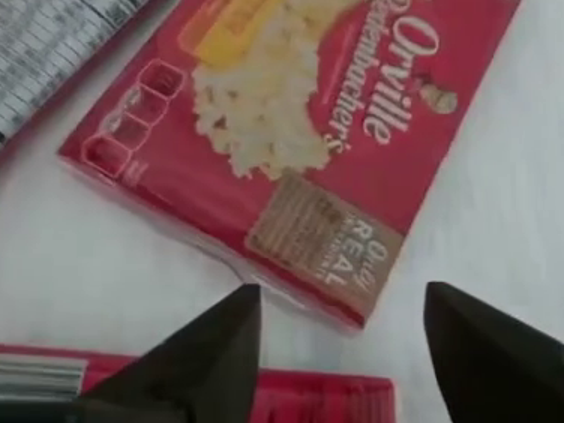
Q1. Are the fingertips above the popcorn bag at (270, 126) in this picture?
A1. No.

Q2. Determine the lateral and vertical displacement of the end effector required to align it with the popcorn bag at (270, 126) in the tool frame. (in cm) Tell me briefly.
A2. 1.8 centimetres left and 2.9 centimetres up in the gripper's frame.

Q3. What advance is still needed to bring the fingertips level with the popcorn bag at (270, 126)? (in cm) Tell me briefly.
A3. Estimated 5.8 centimetres.

